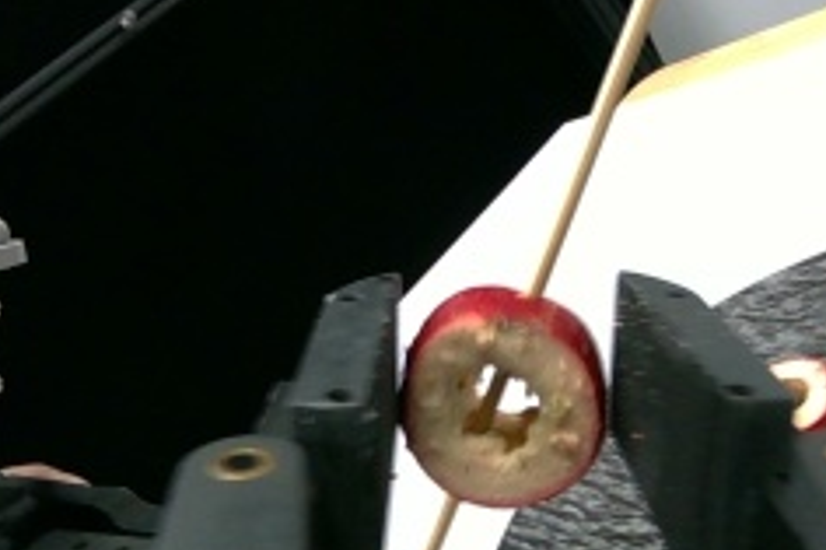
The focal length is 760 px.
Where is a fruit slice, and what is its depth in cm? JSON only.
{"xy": [502, 457], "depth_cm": 8.3}
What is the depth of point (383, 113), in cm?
147.4
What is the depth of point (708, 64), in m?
0.569
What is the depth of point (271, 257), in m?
1.378
